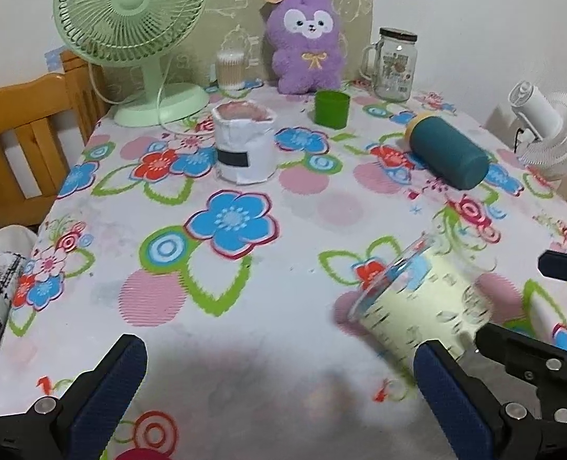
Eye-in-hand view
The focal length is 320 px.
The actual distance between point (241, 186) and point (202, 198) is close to 0.04 metres.
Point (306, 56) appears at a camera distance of 0.52 metres.
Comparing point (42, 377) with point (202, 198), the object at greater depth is point (202, 198).
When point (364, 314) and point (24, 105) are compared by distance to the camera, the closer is point (364, 314).
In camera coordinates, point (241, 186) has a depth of 0.34 metres.
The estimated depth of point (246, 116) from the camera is 0.31 metres.
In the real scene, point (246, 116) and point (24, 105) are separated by 0.54 metres, point to point.
